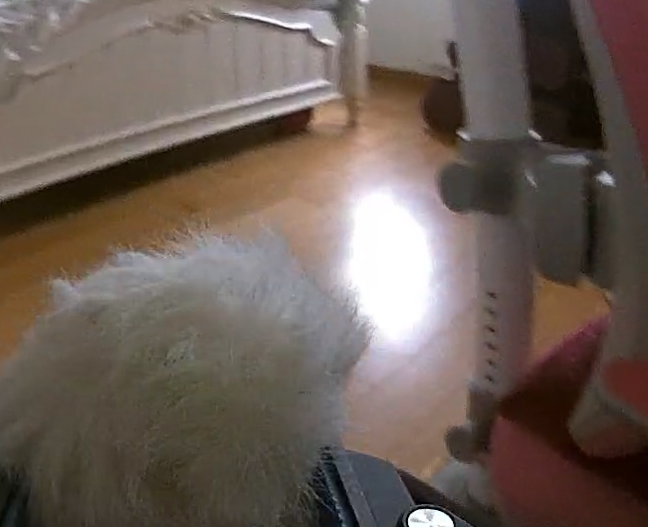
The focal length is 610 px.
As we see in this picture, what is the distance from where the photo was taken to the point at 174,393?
8.1cm

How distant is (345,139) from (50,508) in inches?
99.01

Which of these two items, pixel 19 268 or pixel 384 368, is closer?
pixel 384 368

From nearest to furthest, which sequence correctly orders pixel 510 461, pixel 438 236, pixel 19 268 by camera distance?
pixel 510 461
pixel 19 268
pixel 438 236

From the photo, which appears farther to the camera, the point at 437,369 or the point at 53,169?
the point at 53,169

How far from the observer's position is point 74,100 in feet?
5.281

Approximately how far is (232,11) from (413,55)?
1.714m

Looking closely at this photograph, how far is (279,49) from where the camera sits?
224.7 cm

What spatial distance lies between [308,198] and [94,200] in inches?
27.40

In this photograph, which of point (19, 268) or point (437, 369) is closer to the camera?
point (437, 369)

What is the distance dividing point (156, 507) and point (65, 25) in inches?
65.34

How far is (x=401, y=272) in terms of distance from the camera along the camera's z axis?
157.5 centimetres

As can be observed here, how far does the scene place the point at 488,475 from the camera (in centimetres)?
52.6

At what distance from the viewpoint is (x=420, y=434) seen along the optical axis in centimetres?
106.6

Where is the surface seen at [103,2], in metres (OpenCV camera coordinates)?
(-0.594, -0.749, 1.548)

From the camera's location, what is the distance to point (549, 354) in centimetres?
54.5

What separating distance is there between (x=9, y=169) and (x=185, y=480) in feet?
5.519

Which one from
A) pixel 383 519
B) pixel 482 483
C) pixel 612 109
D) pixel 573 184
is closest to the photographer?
pixel 383 519

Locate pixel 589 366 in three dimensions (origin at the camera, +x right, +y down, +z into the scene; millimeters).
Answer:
(242, 88, 510)

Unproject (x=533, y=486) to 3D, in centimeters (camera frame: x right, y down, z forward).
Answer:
(17.9, 17.7, 46.2)

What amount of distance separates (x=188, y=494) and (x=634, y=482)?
43.3 centimetres

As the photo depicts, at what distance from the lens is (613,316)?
406mm

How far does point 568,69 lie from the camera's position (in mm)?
2281
